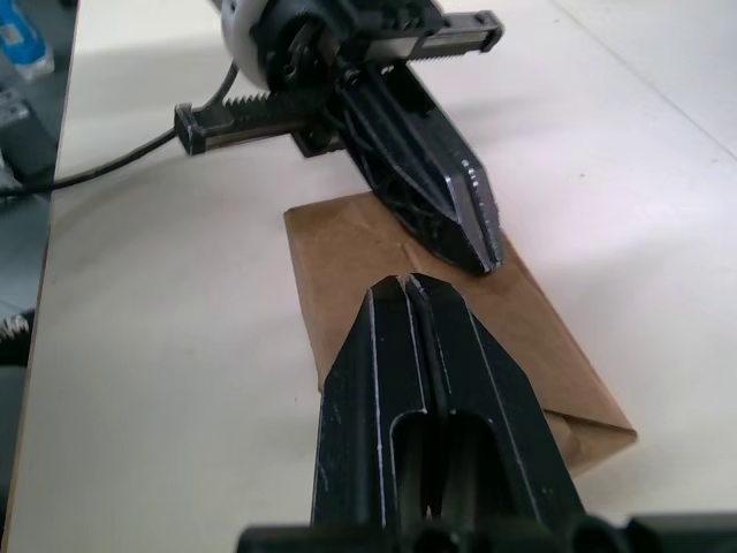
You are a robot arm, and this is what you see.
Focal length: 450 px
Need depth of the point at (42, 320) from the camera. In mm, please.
The depth is 181 mm.

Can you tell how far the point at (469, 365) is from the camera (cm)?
Close to 6.7 cm.

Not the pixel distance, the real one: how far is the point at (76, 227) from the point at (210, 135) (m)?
Looks like 0.122 m.

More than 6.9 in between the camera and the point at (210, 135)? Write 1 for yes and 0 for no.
0

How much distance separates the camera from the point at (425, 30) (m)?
Roughly 0.135 m from the viewpoint.

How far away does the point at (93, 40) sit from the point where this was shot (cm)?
30.7 cm or so.

